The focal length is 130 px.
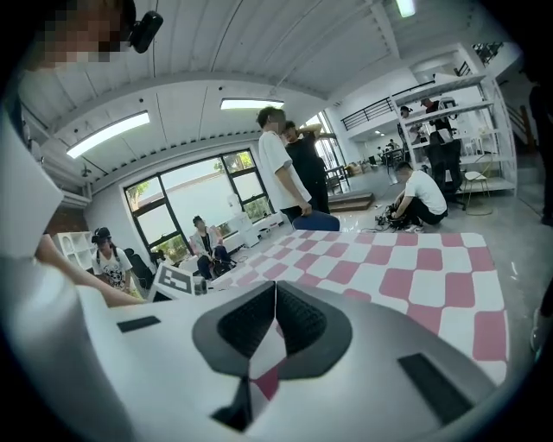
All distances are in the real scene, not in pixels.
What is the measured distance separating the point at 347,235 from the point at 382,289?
0.28 metres

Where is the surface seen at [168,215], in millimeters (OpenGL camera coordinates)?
(-2607, 51, -2600)

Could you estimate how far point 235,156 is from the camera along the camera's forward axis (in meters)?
3.48

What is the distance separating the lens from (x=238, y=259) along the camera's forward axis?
2.69 m

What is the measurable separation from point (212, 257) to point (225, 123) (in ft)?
9.33

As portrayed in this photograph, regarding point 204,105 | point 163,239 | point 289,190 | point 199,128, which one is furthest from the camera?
point 163,239

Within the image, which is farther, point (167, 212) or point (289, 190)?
point (167, 212)

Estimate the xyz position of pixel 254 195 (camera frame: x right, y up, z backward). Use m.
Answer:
(-0.666, 0.656, -3.817)

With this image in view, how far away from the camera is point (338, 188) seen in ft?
13.69

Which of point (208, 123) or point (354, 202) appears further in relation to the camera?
point (354, 202)

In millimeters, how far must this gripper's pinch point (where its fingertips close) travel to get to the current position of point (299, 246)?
463

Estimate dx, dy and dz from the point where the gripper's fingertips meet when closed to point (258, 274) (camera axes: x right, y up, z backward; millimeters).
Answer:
(-60, -160, -350)

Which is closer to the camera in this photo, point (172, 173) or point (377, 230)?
point (377, 230)

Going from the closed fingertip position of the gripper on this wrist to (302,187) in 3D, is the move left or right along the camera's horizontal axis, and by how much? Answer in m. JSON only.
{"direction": "right", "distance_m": 0.217}

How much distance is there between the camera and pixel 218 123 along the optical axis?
2314 millimetres

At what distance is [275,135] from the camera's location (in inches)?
36.34

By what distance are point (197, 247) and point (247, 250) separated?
1154 mm

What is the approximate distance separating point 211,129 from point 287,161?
2728 mm

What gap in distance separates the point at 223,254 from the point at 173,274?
7.182 ft

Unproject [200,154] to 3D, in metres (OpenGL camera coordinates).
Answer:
(-1.902, 1.574, -2.776)

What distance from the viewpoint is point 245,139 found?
3278 mm

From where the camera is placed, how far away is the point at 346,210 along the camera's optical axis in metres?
2.85

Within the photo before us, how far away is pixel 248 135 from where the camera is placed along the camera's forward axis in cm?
331.7

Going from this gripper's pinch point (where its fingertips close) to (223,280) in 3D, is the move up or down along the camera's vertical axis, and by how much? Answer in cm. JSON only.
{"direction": "down", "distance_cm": 21.6}

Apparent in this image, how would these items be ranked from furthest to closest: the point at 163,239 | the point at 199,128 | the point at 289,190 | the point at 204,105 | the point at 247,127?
the point at 247,127 > the point at 163,239 > the point at 199,128 > the point at 204,105 > the point at 289,190

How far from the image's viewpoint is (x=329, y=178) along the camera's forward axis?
4129 mm

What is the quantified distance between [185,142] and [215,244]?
8.047ft
